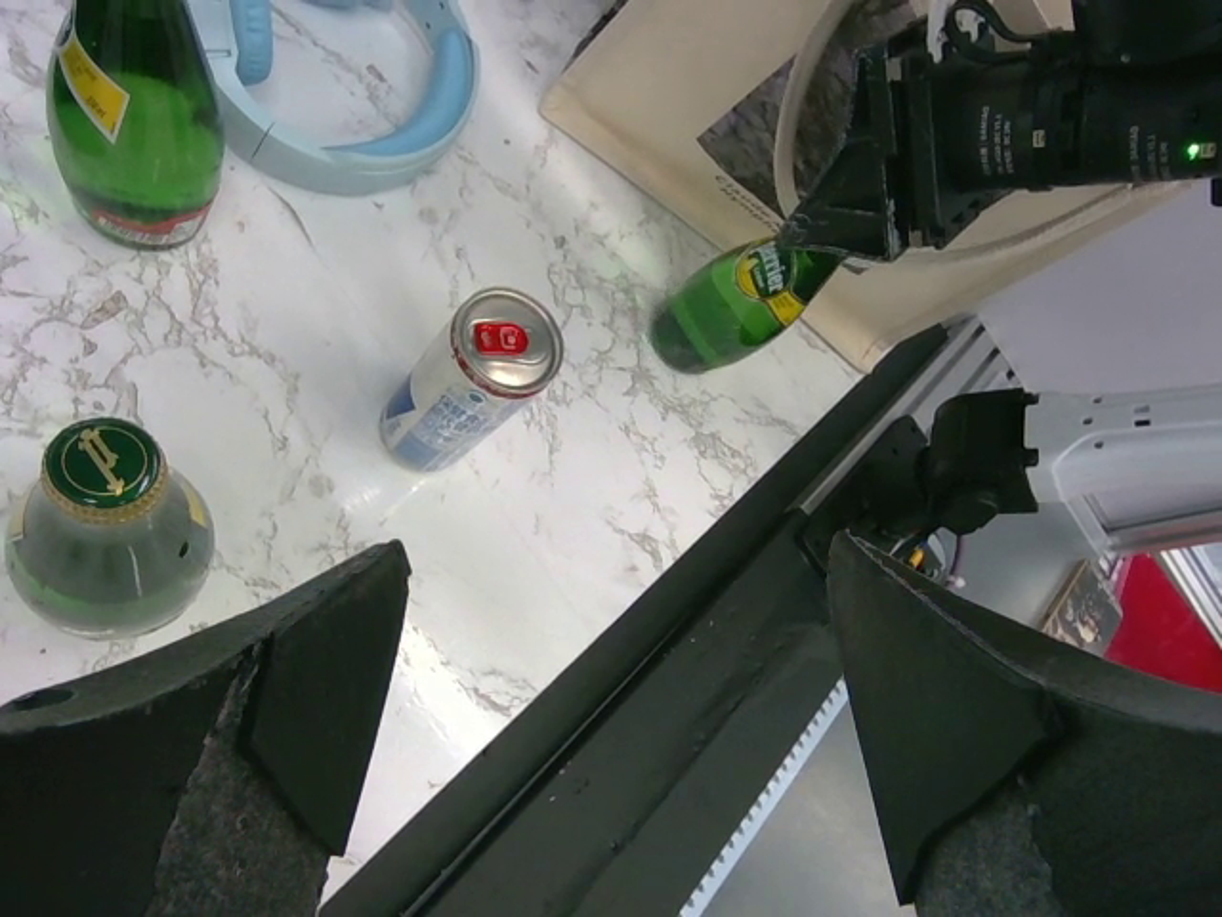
> Would you mind estimating how wide the can is? Answer in a sentence.
The real-world width of the can is close to 4.9cm.
> If I'm looking through this camera, how far away is the can? Answer in a sentence.
The can is at a depth of 32.8cm.
